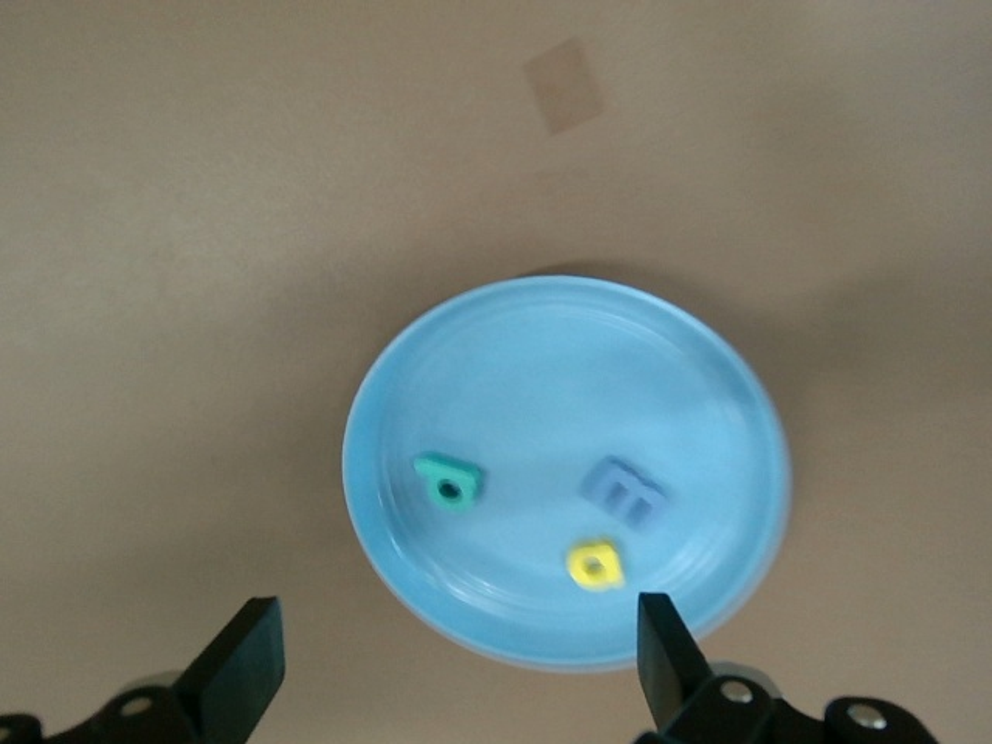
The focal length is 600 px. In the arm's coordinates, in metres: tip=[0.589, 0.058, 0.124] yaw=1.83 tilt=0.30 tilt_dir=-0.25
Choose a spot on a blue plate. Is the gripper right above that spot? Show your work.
Blue plate: at (566, 450)
Going straight down, the gripper lands at: (517, 418)
Offset right in the picture ~ 0.023 m
Offset up in the picture ~ -0.015 m
Picture right, in the arm's axes = (cos(yaw), sin(yaw)) = (cos(1.83), sin(1.83)) = (-0.256, 0.967)
Picture up, in the arm's axes = (-sin(yaw), cos(yaw)) = (-0.967, -0.256)
Move = offset right * picture right + offset up * picture up = 0.023 * (-0.256, 0.967) + (-0.015) * (-0.967, -0.256) = (0.009, 0.026) m
Goal = tip + move = (0.589, 0.058) + (0.009, 0.026) = (0.598, 0.084) m
Length of the move = sqrt(0.009**2 + 0.026**2) = 0.028 m
Lined up (within 0.02 m)? 0.028 >= 0.02, so no
